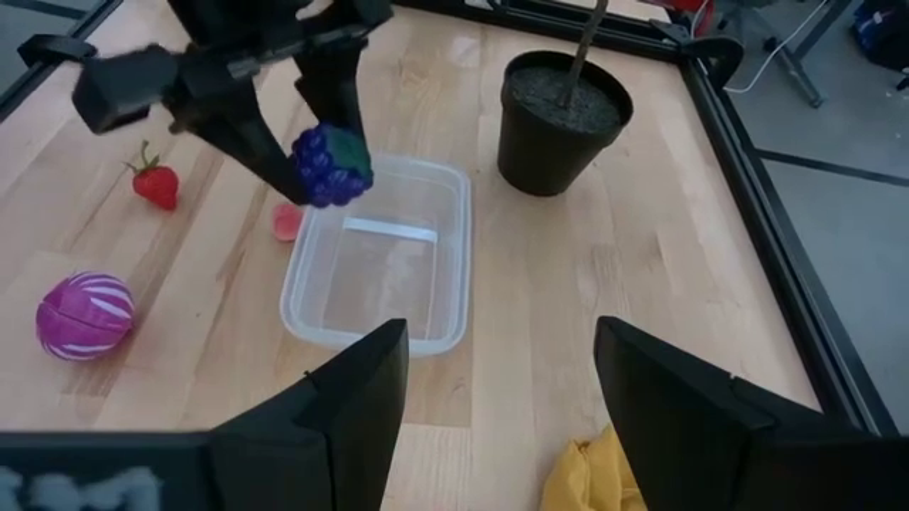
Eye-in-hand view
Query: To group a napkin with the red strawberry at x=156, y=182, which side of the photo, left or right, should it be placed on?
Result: left
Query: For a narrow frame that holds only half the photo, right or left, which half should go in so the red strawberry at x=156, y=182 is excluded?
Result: right
